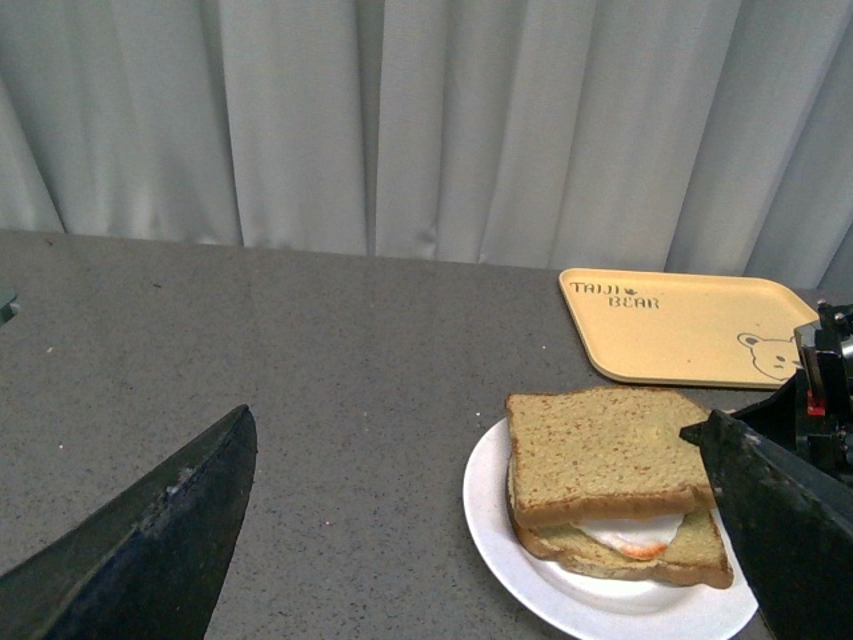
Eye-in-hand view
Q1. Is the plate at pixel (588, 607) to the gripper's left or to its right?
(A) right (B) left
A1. (A) right

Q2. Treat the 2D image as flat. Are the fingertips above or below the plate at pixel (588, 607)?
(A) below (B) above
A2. (B) above

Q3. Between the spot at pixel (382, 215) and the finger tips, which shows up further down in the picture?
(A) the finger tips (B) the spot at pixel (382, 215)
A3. (A) the finger tips

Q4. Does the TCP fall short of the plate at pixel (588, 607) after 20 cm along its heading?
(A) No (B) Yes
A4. (A) No

